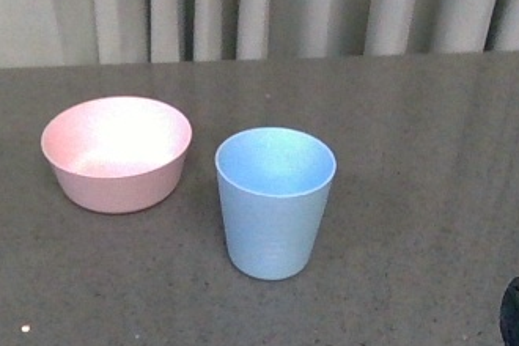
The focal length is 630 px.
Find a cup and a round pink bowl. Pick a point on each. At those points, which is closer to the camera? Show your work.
Cup: pixel (274, 170), depth ≈ 44.7 cm
Round pink bowl: pixel (114, 150), depth ≈ 56.0 cm
Comparison: 44.7 < 56.0
Closer to the camera: cup
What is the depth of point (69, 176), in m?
0.48
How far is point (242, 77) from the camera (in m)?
0.70
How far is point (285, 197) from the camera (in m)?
0.38
